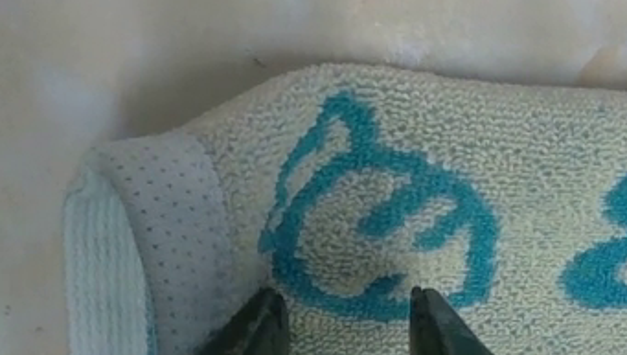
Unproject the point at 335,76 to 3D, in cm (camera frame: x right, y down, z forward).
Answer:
(0.4, -1.8, 14.0)

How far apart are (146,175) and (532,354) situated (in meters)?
0.091

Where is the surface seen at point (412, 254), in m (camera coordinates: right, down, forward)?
(0.019, 0.015, 0.150)

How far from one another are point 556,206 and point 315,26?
0.060m

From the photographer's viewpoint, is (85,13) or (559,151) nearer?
(85,13)

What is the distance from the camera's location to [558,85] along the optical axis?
16.1 cm

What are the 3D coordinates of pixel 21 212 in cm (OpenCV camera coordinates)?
(-5.0, 0.6, 13.7)

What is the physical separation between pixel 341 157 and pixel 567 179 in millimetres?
48

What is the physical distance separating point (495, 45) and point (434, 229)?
0.038m

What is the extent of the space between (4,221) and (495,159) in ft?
0.291

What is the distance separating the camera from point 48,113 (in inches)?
5.30

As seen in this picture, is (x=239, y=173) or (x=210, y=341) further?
(x=239, y=173)

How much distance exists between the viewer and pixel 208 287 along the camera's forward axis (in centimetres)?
13.2

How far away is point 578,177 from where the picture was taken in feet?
0.513

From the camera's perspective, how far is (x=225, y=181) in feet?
0.440

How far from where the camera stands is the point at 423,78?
0.146 meters

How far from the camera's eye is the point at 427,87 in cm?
14.5

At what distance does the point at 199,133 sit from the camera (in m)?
0.135

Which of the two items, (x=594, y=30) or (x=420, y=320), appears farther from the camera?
(x=594, y=30)

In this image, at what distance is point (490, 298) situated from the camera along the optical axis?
15.9 cm

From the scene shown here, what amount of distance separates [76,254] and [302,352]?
4.5cm

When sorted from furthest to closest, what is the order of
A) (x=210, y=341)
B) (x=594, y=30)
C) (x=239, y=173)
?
(x=594, y=30), (x=239, y=173), (x=210, y=341)

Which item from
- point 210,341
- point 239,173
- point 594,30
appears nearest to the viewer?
point 210,341
